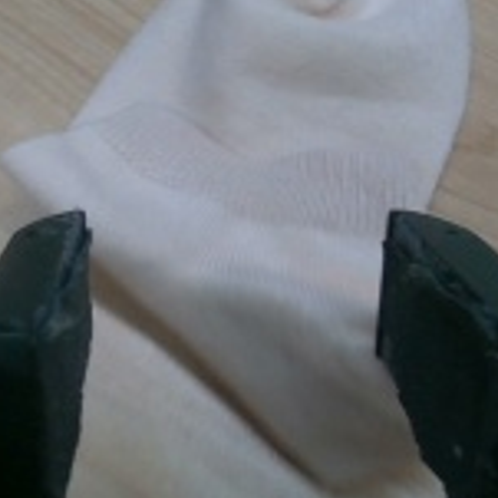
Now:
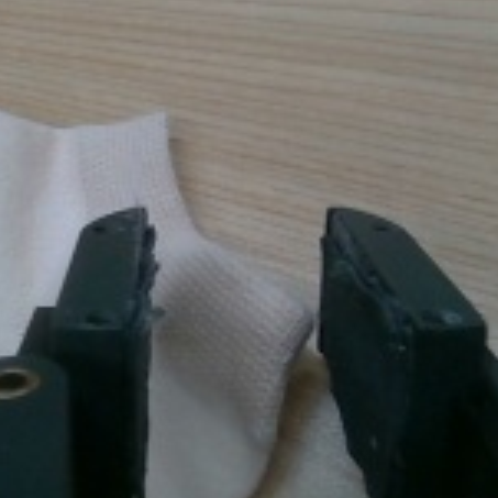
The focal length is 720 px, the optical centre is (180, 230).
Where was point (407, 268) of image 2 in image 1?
on the gripper
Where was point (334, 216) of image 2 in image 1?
on the gripper
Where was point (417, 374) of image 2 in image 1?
on the gripper
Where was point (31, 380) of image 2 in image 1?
on the gripper
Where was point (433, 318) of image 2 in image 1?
on the gripper
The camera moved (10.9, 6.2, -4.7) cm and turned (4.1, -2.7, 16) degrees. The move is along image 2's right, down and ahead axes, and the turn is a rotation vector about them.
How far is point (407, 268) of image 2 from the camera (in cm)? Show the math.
In image 1: it moves with the camera, so can't triangulate
Estimated depth: about 7.8 cm
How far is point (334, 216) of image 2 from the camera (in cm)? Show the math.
In image 1: it moves with the camera, so can't triangulate
Estimated depth: about 9.2 cm
